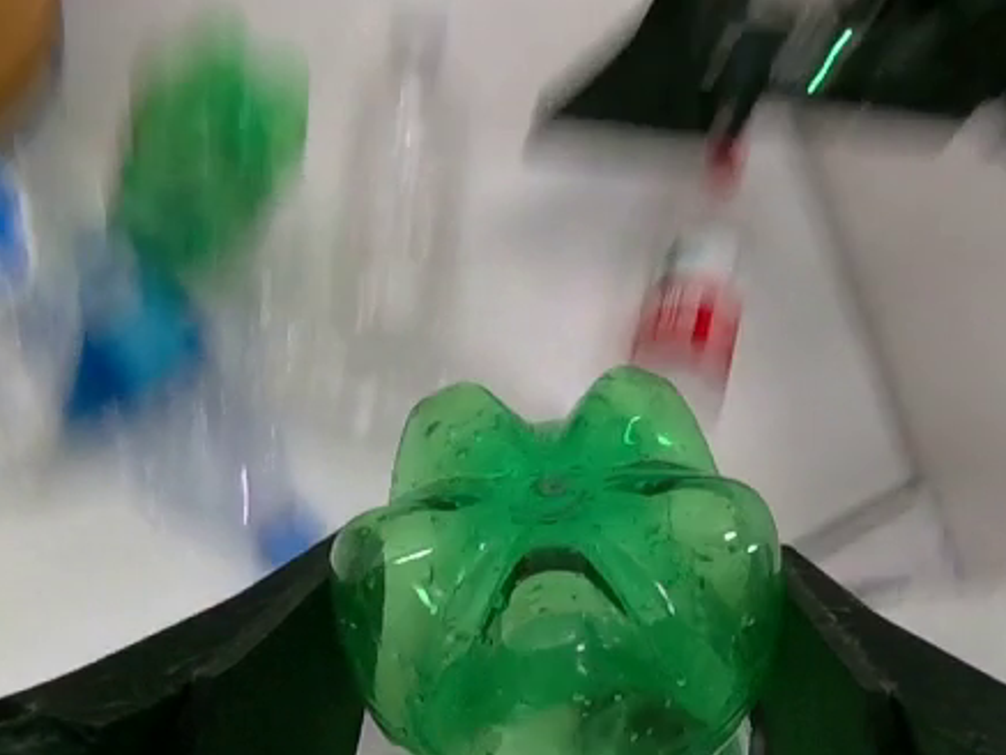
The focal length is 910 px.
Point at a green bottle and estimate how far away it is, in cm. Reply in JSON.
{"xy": [560, 599], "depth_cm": 10.8}
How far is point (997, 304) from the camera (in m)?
0.686
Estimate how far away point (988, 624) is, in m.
0.398
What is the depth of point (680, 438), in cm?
13.7
